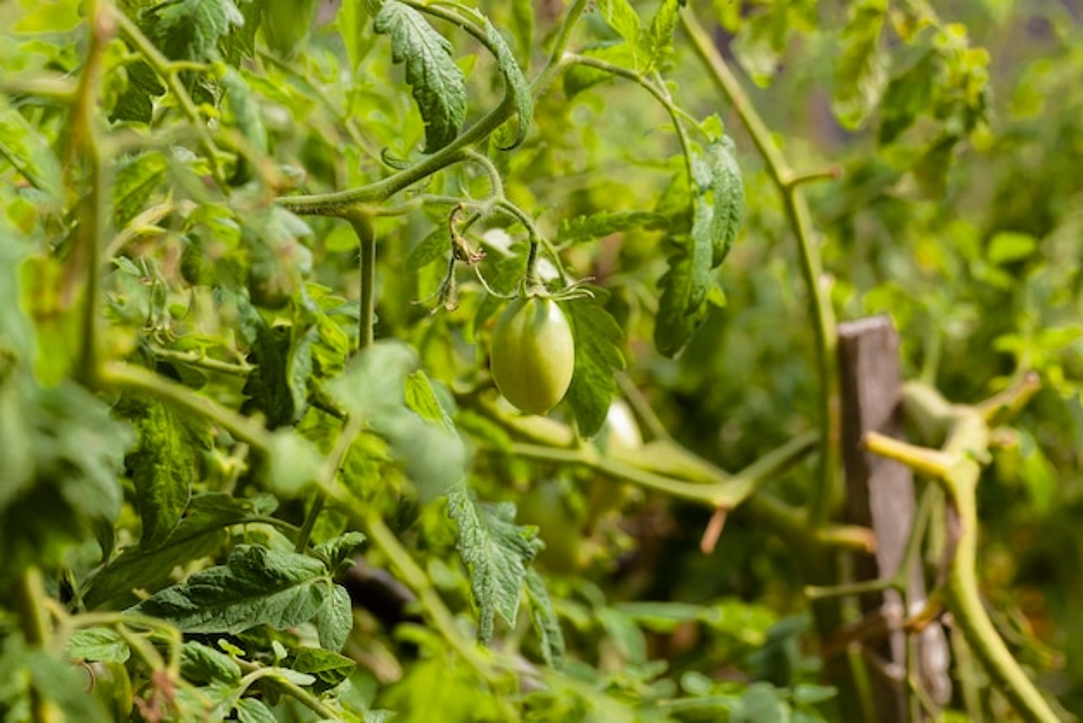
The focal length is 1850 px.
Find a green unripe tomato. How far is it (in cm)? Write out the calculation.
Pixel: (533, 355)
Endpoints: (531, 296), (533, 412)
Apparent span = sqrt((533 - 531)^2 + (412 - 296)^2) = 116 px
Physical span: about 4.4 cm
Distance from the camera = focal length * physical span / apparent span = 1850 * 4.4 / 116 = 70.2 cm
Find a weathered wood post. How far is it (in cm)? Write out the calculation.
Pixel: (884, 514)
Endpoints: (860, 320), (909, 718)
Apparent span = sqrt((909 - 860)^2 + (718 - 320)^2) = 401 px
Physical span: about 24.7 cm
Distance from the camera = focal length * physical span / apparent span = 1850 * 24.7 / 401 = 114.0 cm
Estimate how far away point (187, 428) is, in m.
0.687
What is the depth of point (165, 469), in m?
0.680
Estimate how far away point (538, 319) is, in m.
0.707
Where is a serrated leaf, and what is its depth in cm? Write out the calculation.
Pixel: (698, 241)
Endpoints: (668, 355), (725, 137)
Apparent span = sqrt((725 - 668)^2 + (355 - 137)^2) = 225 px
Physical span: about 9.4 cm
Distance from the camera = focal length * physical span / apparent span = 1850 * 9.4 / 225 = 77.3 cm
